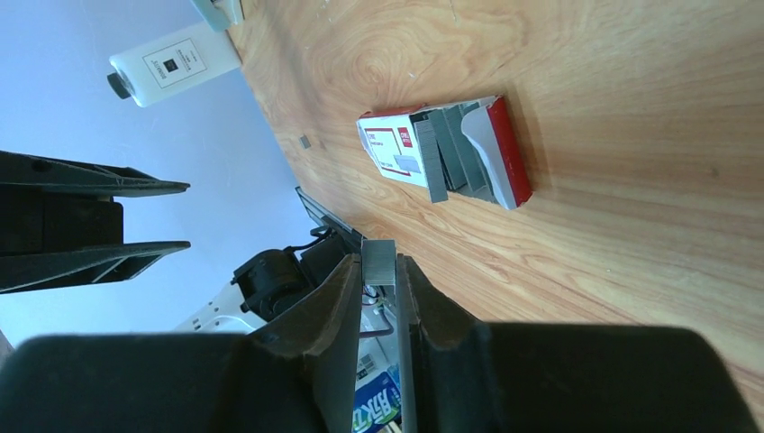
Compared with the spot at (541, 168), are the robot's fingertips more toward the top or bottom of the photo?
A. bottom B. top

A. bottom

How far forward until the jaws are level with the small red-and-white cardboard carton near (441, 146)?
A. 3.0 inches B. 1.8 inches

B. 1.8 inches

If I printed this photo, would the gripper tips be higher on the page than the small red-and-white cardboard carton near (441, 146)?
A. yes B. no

B. no

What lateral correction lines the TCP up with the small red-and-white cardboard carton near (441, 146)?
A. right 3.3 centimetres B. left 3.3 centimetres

A. right 3.3 centimetres

